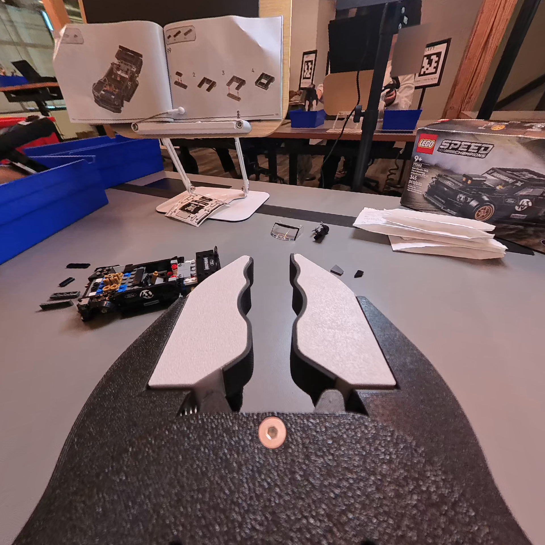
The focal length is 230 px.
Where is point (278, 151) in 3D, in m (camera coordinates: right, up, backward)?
(0.048, 1.000, -1.884)

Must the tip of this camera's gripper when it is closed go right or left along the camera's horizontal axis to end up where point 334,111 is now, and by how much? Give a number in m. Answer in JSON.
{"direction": "right", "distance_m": 0.413}

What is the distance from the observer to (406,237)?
35.4cm

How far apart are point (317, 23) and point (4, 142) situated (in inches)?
185.40

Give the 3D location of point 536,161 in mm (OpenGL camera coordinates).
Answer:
(339, 143, -294)

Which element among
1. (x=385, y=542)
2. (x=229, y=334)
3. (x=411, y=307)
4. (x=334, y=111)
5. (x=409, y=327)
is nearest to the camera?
(x=385, y=542)

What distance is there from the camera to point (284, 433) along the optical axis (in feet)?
0.164

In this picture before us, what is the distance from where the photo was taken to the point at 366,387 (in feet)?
0.205

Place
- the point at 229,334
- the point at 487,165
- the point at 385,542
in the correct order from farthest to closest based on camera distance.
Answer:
the point at 487,165, the point at 229,334, the point at 385,542

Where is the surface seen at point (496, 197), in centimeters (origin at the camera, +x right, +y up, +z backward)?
(33.6, 11.3, -34.3)

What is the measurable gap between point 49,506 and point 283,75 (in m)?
0.470

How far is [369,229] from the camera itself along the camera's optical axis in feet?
1.208

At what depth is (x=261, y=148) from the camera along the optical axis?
2005mm

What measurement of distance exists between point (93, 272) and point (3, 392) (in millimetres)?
174

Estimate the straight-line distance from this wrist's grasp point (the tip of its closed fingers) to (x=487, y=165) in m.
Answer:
0.398

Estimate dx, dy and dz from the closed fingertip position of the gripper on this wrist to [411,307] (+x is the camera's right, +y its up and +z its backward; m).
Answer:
(0.157, -0.048, -0.113)

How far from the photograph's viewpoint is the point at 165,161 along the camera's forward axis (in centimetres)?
360.1

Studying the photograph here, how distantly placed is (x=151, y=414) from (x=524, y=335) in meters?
0.325

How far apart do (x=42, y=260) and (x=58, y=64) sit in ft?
1.018

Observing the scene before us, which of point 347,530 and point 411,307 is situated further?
point 411,307

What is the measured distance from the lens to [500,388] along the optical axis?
0.186 m

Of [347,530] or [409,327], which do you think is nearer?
[347,530]

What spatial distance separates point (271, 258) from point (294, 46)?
4.846 metres

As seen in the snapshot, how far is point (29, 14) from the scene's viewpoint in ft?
13.694

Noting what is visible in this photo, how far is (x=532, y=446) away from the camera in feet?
0.509

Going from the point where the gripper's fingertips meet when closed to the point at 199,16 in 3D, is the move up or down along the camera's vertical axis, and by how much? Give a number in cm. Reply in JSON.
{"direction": "up", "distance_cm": 37.3}
